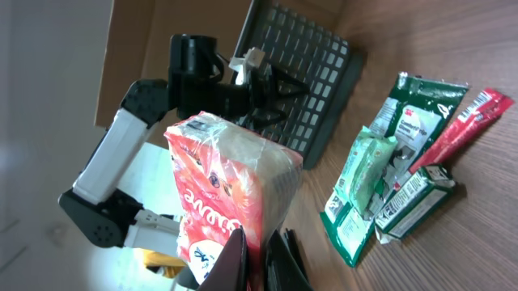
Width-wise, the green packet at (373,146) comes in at 54mm.
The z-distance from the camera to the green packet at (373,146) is 379mm.
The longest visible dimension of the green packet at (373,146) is 110mm.
